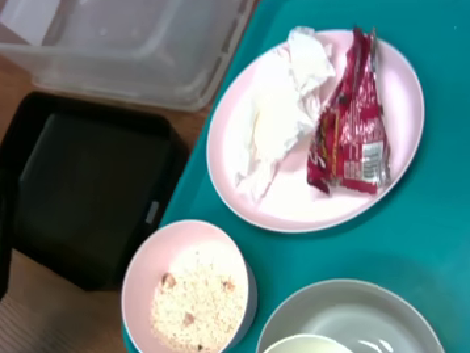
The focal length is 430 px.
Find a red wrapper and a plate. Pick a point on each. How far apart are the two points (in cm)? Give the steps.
Red wrapper: pixel (348, 147), depth ≈ 34.4 cm
Plate: pixel (296, 210), depth ≈ 35.9 cm
Difference in the image plane ≈ 6.4 cm
Depth difference = 35.9 − 34.4 = 1.5 cm
Total distance = √(difference in the image plane² + depth difference²) = √(6.4² + 1.5²) = 6.6 cm
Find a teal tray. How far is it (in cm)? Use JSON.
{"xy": [410, 248], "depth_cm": 31.1}
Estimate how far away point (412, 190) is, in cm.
32.2
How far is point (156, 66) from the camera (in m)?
0.384
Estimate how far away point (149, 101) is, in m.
0.482
